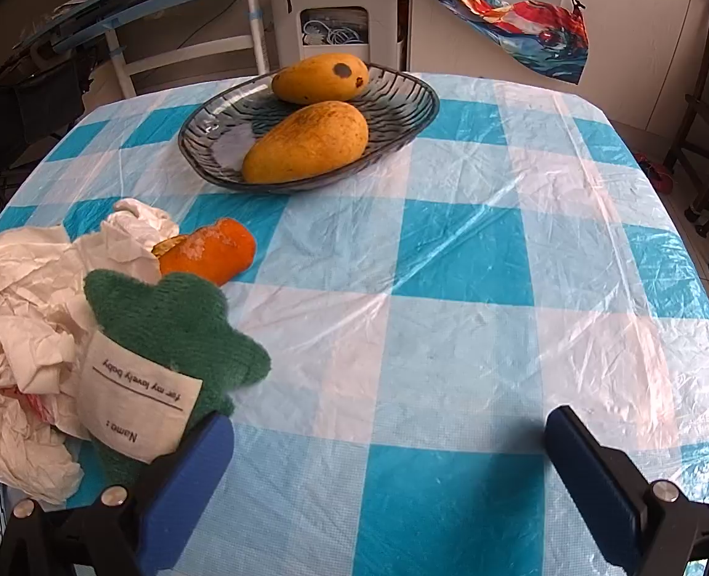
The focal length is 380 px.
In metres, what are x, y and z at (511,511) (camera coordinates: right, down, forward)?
(0.044, 0.064, 0.088)

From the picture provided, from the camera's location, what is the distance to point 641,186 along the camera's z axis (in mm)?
170

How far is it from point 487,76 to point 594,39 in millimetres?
345

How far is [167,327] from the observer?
0.325 ft

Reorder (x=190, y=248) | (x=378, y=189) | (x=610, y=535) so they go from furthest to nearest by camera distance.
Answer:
(x=378, y=189) → (x=190, y=248) → (x=610, y=535)

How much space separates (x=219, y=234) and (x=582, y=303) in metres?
0.140

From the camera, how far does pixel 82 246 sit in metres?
0.105

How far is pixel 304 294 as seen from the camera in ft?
0.466

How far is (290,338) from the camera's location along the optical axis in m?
0.131

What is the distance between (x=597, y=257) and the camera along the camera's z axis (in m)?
0.140

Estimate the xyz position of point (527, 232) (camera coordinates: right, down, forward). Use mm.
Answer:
(75, -25, 152)

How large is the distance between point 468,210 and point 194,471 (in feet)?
0.482

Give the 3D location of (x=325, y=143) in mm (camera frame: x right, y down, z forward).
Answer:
(-13, -64, 158)

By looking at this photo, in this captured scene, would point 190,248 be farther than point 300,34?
No

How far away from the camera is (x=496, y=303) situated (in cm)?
13.2

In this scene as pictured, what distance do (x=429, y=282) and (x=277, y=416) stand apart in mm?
73

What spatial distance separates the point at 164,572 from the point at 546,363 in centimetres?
14.5

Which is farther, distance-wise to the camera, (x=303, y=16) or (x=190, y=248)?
(x=303, y=16)

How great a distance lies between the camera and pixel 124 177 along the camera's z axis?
209 millimetres

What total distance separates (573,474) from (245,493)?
0.094 metres

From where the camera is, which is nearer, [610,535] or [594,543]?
[610,535]

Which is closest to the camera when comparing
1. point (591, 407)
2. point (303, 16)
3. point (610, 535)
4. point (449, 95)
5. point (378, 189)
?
point (610, 535)

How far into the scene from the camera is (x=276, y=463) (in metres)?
0.104
